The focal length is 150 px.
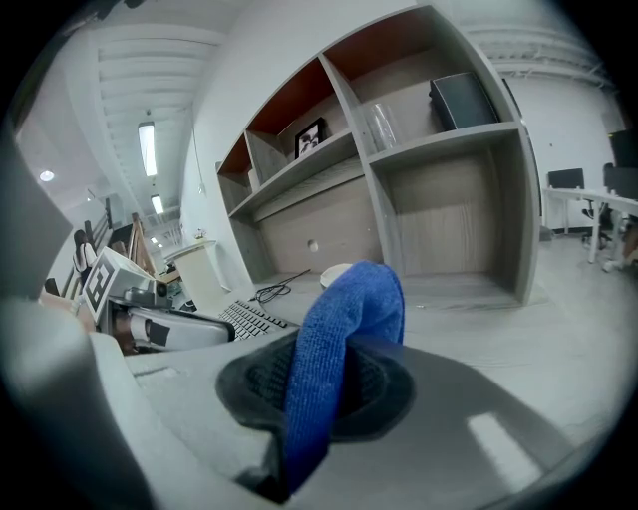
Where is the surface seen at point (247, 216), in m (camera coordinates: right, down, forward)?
(-0.355, -0.180, 0.676)

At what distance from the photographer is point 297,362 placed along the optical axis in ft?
0.225

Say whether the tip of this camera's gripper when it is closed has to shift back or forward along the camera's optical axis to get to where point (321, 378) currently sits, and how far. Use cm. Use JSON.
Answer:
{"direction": "back", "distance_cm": 4.2}

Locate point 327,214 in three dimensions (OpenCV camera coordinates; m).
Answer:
(0.021, -0.124, 0.468)

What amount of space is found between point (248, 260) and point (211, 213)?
3.602 feet

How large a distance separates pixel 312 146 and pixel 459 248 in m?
0.458

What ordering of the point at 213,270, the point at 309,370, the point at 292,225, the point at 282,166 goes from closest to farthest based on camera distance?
the point at 309,370 → the point at 282,166 → the point at 292,225 → the point at 213,270

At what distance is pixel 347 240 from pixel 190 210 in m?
2.847

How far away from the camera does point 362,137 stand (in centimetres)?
21.7

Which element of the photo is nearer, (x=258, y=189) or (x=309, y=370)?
(x=309, y=370)

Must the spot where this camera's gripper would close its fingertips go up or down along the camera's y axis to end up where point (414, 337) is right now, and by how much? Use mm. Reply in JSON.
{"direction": "down", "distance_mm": 74}

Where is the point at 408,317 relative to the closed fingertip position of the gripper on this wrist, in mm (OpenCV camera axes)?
(162, 60, 126)

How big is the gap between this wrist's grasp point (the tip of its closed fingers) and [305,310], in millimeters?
265

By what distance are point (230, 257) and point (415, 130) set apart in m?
1.567

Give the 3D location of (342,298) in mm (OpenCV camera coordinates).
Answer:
(12, 26, 84)

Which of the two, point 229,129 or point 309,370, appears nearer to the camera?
point 309,370

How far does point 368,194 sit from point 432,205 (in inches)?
6.22

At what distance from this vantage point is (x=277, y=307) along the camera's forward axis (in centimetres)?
40.6

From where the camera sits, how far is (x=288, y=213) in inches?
22.40

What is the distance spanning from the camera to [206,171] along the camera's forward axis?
1.120m

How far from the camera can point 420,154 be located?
0.206 metres

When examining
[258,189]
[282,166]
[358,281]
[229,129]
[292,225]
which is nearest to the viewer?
[358,281]

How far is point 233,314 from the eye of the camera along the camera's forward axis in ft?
1.231

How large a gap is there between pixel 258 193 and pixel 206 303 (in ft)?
3.912

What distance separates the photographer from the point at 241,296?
0.555 m

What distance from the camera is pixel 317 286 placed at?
1.545 feet

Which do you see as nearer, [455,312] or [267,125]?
[455,312]
